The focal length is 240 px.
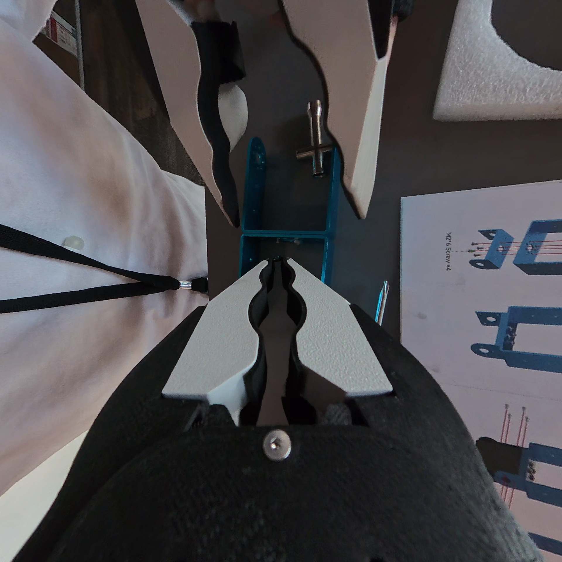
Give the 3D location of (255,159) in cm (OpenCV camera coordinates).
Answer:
(-1.7, -8.1, 15.8)

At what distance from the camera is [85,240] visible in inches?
7.65

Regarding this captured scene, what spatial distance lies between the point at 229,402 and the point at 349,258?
11.5 cm

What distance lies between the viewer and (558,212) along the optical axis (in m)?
0.116

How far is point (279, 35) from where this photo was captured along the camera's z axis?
0.164 metres

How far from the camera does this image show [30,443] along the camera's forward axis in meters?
0.171

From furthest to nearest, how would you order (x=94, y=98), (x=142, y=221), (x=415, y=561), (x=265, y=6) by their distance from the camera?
(x=94, y=98) > (x=142, y=221) > (x=265, y=6) > (x=415, y=561)

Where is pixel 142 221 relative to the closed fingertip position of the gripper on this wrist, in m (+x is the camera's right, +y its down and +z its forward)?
(-0.134, -0.045, 0.078)

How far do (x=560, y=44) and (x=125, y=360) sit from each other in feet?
1.152

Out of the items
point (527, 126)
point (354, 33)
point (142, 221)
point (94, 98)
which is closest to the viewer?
point (354, 33)

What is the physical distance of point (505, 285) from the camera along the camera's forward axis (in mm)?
123

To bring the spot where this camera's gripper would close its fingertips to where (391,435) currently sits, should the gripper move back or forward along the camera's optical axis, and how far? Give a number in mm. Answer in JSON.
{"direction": "back", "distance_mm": 98}

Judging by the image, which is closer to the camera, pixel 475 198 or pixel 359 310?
pixel 359 310

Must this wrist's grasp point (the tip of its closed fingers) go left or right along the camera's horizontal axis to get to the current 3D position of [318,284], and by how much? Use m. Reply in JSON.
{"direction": "right", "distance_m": 0.019}

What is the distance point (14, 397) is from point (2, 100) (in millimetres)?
198

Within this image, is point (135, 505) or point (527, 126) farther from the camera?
point (527, 126)

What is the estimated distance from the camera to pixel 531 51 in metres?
0.118

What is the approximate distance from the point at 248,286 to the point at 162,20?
0.361 feet

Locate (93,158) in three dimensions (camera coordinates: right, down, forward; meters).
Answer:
(-0.159, -0.104, 0.200)

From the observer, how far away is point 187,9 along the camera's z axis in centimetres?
9.3

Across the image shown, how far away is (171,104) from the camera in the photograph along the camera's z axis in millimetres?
112

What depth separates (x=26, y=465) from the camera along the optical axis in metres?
0.176

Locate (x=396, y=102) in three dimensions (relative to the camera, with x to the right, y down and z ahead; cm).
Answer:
(6.9, -10.6, 14.0)

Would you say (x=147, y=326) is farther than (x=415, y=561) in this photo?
Yes

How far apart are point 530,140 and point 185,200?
0.285 metres

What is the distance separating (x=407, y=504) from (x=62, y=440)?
26.8 centimetres

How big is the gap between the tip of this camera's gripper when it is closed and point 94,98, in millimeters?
2841
